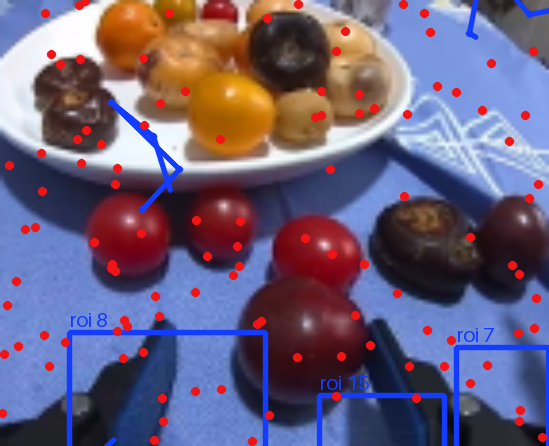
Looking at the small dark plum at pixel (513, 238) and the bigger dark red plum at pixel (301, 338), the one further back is the small dark plum.
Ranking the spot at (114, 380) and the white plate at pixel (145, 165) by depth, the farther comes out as the white plate at pixel (145, 165).
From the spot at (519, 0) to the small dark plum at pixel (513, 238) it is 1791 millimetres.
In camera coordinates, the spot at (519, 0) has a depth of 1274 millimetres.
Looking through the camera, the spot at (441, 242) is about 145 millimetres away.
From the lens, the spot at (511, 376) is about 129 millimetres away.
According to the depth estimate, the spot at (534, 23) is 1237 millimetres from the camera.
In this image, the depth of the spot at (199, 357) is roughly 126 millimetres.
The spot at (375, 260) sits 163 millimetres from the camera.
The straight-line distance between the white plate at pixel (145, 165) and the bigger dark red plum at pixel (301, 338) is 78 millimetres.
